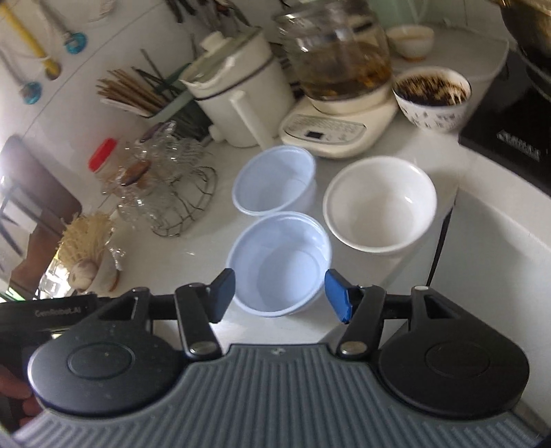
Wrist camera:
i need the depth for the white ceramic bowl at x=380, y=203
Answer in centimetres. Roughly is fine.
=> 29 centimetres
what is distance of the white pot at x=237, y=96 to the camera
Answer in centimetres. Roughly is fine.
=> 34 centimetres
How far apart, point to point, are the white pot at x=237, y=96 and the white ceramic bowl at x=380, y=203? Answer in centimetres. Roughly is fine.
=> 24 centimetres
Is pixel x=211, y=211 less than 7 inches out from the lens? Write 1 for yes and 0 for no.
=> 0
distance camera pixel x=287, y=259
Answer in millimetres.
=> 305 millimetres
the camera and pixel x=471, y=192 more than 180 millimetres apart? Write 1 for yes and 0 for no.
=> 1
